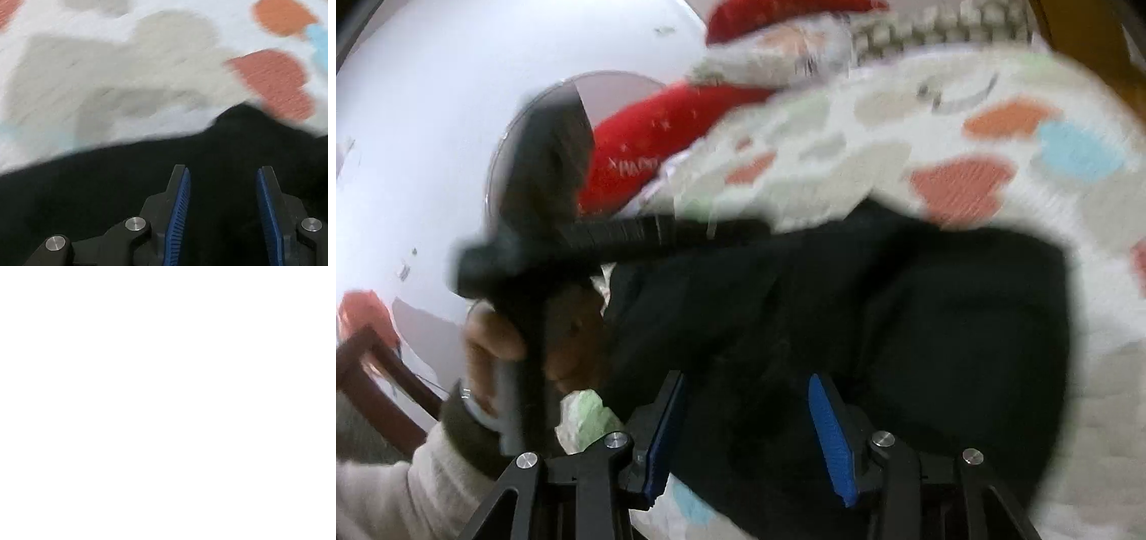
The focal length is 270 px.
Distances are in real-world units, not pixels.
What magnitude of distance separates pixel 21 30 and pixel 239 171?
212 millimetres

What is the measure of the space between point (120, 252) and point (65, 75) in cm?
15.9

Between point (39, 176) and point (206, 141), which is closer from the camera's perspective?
point (39, 176)

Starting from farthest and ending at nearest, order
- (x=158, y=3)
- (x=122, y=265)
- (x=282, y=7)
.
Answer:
(x=282, y=7) > (x=158, y=3) > (x=122, y=265)

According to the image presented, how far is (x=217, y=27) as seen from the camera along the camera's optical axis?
0.257 meters

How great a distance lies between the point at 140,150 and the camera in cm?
16.6

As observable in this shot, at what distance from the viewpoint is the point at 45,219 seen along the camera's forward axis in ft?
0.410

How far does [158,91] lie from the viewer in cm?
20.6

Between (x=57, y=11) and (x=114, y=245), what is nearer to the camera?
(x=114, y=245)

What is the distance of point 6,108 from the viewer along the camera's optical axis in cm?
17.0

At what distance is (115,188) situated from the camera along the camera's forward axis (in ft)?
0.480

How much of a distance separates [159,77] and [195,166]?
0.083m

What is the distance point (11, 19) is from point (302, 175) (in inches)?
10.96

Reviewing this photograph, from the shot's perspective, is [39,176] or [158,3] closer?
[39,176]

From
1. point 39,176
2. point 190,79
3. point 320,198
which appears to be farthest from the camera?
point 190,79

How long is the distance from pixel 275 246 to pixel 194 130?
0.134 m

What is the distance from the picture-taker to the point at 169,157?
0.545 ft

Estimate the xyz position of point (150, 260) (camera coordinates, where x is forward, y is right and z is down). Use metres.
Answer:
(0.069, -0.005, 0.035)

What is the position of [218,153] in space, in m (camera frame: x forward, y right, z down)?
(0.169, 0.035, 0.013)

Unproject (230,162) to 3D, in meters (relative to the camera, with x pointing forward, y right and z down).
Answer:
(0.166, 0.042, 0.019)

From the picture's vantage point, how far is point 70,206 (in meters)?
0.133

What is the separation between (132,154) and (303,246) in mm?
116

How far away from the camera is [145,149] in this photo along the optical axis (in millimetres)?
168
